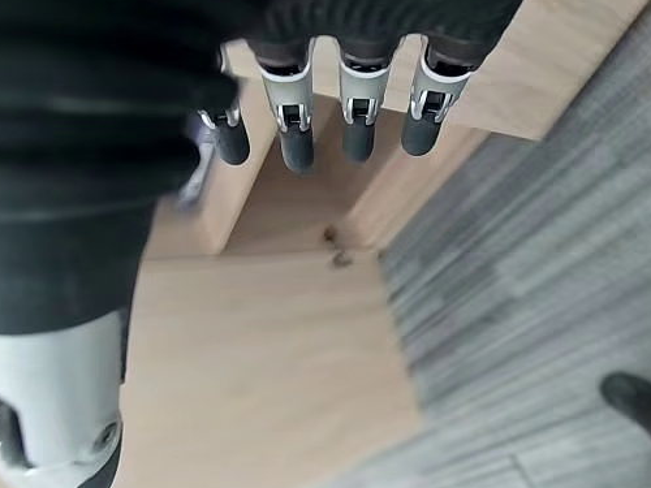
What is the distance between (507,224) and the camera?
776 mm

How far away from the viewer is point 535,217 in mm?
741

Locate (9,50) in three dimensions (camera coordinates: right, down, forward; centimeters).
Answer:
(-4.2, -2.6, 5.1)

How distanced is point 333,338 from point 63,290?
0.847m

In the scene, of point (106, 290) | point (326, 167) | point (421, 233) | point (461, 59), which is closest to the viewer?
point (106, 290)

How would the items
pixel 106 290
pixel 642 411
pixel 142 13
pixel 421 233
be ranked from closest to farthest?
1. pixel 142 13
2. pixel 106 290
3. pixel 642 411
4. pixel 421 233

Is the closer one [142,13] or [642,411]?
[142,13]

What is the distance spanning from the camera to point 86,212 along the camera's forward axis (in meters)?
0.069

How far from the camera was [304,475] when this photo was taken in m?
0.729

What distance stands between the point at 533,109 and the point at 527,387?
48.2cm

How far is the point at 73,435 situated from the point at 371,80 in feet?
0.459

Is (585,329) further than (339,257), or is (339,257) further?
(339,257)

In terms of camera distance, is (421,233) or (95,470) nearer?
(95,470)

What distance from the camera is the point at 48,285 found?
74 millimetres

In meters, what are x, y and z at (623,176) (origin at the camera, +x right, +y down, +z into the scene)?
(0.433, -0.099, 0.650)

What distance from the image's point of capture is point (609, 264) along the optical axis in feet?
2.193

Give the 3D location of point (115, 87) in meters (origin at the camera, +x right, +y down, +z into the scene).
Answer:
(-0.031, -0.023, 0.058)

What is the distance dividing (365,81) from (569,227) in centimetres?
67.8

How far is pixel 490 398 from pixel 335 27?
873 millimetres

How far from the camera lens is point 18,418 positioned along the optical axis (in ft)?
0.302

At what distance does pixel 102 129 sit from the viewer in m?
0.064

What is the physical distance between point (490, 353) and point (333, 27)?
837mm

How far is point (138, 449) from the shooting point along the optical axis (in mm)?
568
